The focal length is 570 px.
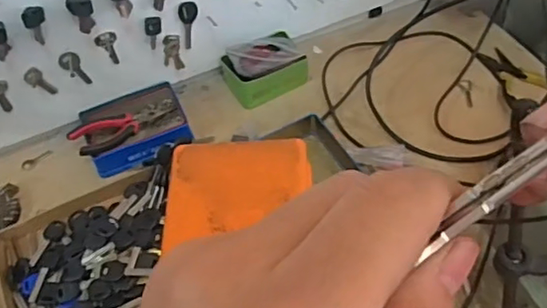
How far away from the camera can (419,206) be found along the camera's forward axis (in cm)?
12.0

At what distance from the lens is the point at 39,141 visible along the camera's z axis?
87.8cm

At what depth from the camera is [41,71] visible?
0.78m

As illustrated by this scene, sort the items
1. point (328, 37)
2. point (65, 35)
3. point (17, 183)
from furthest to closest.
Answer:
1. point (328, 37)
2. point (17, 183)
3. point (65, 35)

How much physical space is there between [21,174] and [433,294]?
80.5cm

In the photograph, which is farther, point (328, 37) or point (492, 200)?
point (328, 37)

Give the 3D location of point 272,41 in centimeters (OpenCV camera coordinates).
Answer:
(-0.1, -16.2, 82.8)

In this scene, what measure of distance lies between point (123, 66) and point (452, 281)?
74.6cm

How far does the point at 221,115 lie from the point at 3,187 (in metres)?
0.33

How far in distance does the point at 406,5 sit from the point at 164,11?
421 mm

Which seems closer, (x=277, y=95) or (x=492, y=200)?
(x=492, y=200)

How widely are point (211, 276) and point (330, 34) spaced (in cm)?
89.7

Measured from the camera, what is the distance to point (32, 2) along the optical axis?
69.2cm

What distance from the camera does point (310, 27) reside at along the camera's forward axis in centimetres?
90.7

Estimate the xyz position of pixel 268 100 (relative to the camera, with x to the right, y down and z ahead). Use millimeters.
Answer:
(-7, -82, 869)

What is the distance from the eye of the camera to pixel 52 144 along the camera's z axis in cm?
86.2

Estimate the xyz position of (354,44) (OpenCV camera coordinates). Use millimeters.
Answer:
(134, -181, 941)

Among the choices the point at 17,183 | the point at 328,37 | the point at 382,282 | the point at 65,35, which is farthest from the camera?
the point at 328,37

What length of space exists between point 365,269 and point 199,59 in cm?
77.5

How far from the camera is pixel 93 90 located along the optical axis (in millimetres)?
831

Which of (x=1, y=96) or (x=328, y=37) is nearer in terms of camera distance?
(x=1, y=96)

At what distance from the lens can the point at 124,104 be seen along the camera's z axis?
0.85 m

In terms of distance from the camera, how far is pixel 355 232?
0.371 ft
